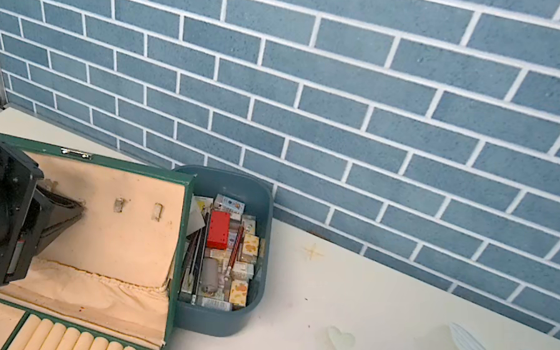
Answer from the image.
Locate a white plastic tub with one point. I don't see a white plastic tub.
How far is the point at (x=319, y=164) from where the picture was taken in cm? 66.0 cm
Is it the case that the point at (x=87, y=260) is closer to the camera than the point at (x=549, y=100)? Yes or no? yes
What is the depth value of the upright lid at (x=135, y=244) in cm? 42.5 cm
